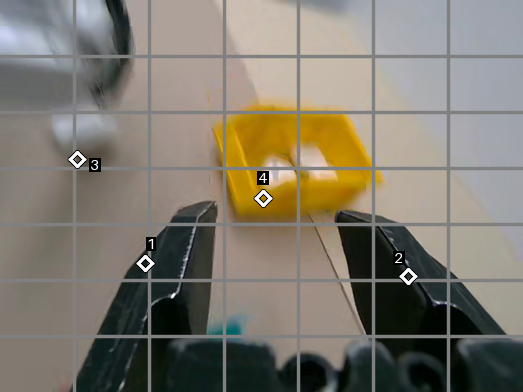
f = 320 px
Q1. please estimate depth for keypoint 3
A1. 30.5 cm.

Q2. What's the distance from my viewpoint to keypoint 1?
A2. 6.4 cm.

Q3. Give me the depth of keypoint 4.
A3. 31.8 cm.

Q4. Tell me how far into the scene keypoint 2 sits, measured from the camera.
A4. 6.2 cm.

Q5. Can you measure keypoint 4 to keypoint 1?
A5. 25.5 cm.

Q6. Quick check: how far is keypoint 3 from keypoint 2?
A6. 31.9 cm.

